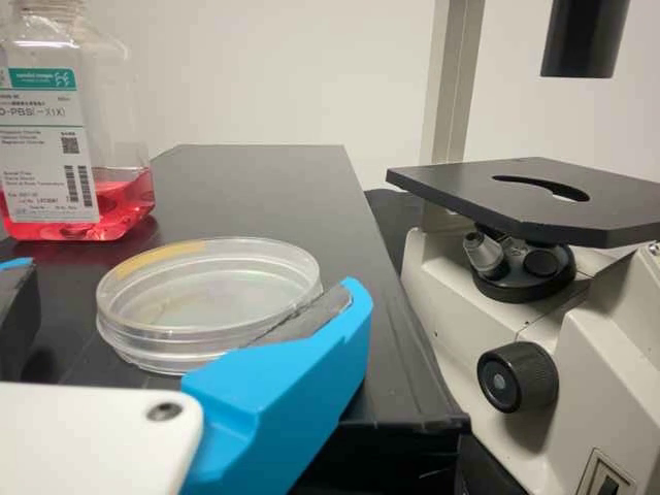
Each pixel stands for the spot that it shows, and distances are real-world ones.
Euclidean the point at 120,179–the point at 121,77: 2.5 in
range the point at 439,198 to the point at 51,25: 10.4 in
straight-line distance the point at 67,213 to the point at 484,376: 11.3 in
